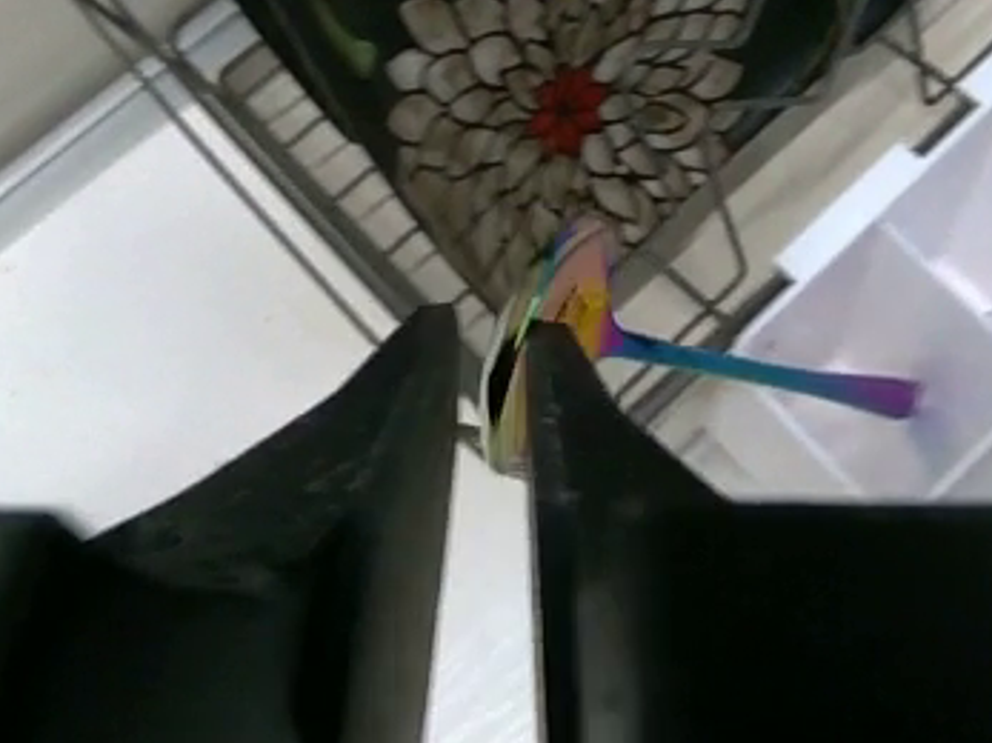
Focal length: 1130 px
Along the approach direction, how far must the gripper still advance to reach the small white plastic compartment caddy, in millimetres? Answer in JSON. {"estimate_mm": 74}
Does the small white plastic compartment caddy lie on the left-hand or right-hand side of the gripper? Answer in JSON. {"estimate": "right"}
